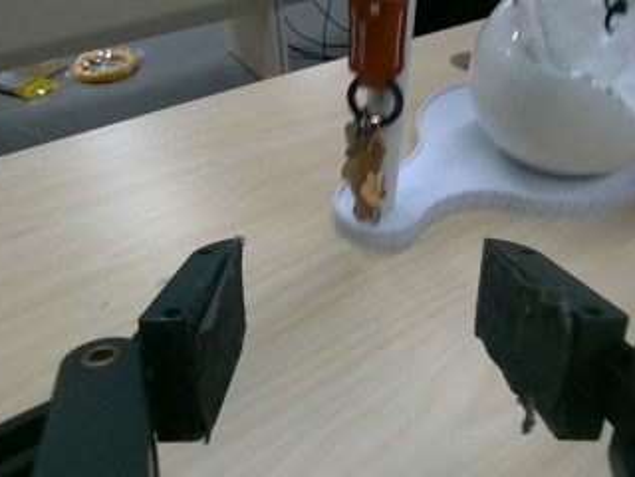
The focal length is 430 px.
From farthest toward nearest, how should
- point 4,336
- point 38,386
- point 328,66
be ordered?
point 328,66 → point 4,336 → point 38,386

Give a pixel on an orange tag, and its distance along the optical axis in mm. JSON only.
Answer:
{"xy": [380, 34], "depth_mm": 187}

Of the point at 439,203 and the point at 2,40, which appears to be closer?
the point at 439,203

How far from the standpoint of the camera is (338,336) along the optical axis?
217mm

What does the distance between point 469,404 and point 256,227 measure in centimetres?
15.8

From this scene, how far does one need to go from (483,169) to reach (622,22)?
10.5cm

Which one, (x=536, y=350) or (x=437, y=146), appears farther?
(x=437, y=146)

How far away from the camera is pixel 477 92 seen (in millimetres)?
266

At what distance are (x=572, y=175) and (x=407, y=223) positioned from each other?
0.120m

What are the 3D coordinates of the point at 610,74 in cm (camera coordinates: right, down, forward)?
(15.6, -8.7, 22.4)

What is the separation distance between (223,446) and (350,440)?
0.176 ft

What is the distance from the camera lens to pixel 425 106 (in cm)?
35.0

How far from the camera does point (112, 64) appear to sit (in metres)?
1.909

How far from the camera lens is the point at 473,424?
0.604 feet

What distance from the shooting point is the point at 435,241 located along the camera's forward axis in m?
0.261

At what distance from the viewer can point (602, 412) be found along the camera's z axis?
7.0 cm

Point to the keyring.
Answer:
(368, 150)

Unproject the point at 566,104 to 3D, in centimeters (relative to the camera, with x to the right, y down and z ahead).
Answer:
(13.3, -7.1, 22.5)

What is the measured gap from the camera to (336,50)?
193.0 cm

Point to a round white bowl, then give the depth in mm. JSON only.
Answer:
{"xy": [550, 110], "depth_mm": 231}
